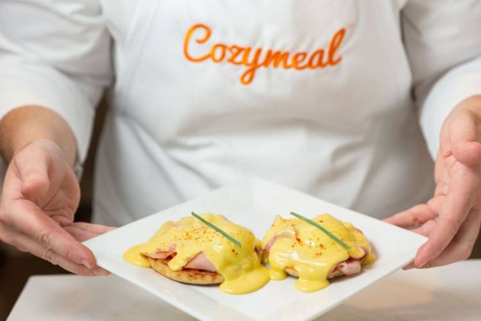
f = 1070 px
(1) larger object among the chive garnish located at (320, 228) and the hollandaise sauce located at (213, 250)? Tell me briefly.
Solution: In real life, the hollandaise sauce.
(2) The chive garnish located at (320, 228) — depth? (in mm) Tell me briefly.
Solution: Around 862 millimeters.
